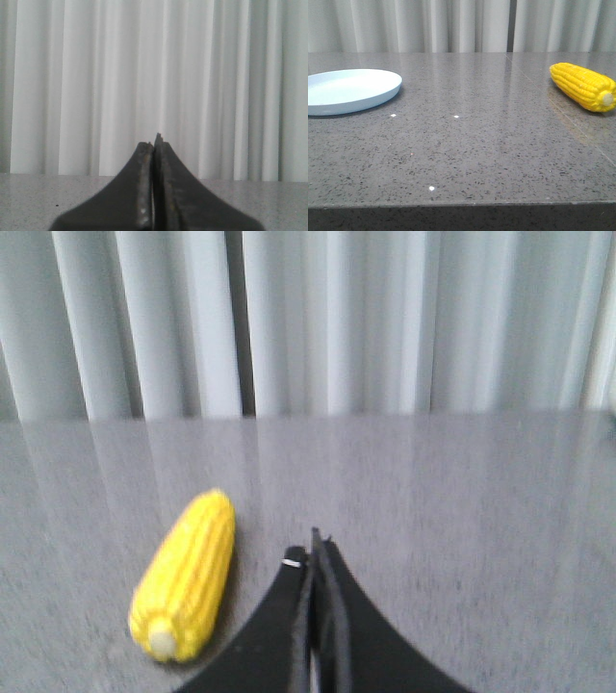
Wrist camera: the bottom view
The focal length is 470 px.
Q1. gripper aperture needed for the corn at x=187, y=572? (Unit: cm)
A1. approximately 5.2 cm

